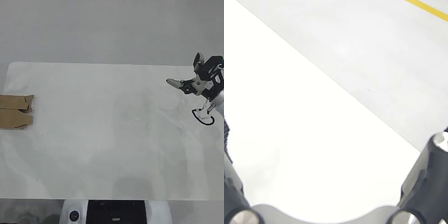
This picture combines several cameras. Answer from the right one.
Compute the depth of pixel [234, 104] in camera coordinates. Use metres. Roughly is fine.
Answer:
about 0.38 metres
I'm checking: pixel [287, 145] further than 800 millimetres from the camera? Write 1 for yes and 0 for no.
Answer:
0
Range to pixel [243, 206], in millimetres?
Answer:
about 73 millimetres
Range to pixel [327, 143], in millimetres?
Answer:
about 358 millimetres
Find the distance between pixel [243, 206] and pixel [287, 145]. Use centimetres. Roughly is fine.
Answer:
about 28 centimetres
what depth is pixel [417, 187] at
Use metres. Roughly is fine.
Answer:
about 0.08 metres
